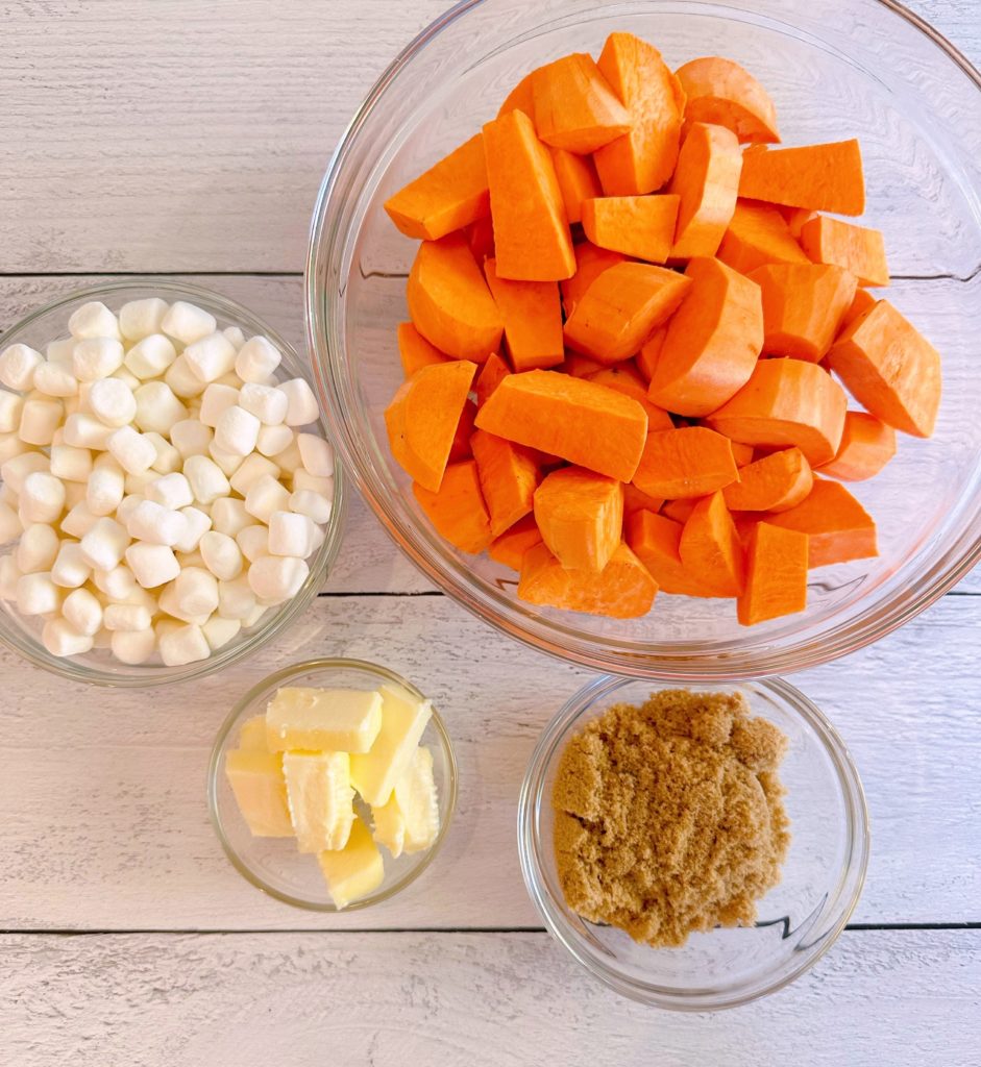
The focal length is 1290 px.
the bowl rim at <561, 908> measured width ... 103 mm.
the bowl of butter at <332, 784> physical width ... 73 mm.
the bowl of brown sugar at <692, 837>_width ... 102 mm.
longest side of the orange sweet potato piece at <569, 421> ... 38 mm.
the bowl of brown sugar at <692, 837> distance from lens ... 363 mm.
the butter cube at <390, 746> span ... 32 mm.
